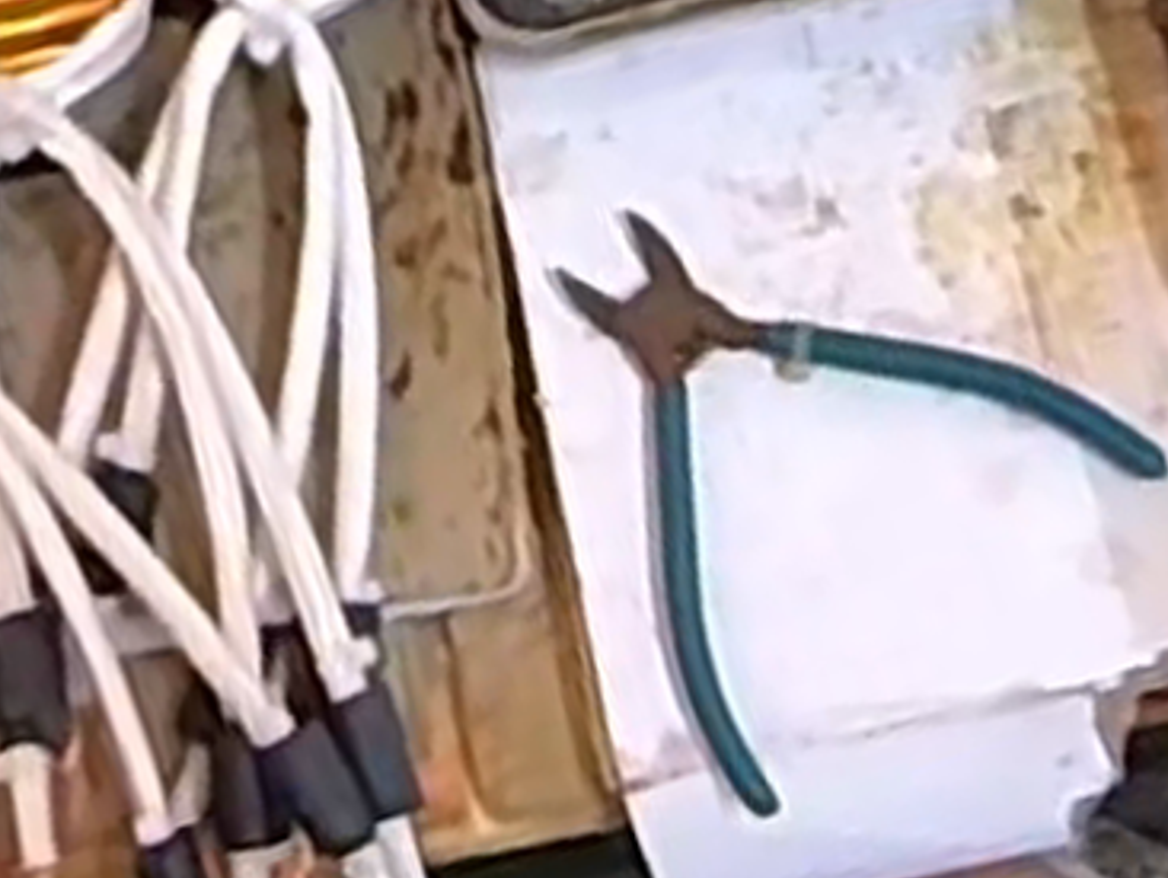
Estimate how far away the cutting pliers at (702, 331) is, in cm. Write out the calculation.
Edges: (549, 277), (1167, 476)
Physical span parallel to the image plane ≈ 15.8 cm
Apparent span = sqrt((1167 - 549)^2 + (476 - 277)^2) = 649 px
Focal length ≈ 2390 px
Distance = focal length * physical span / apparent span = 2390 * 15.8 / 649 = 58.2 cm
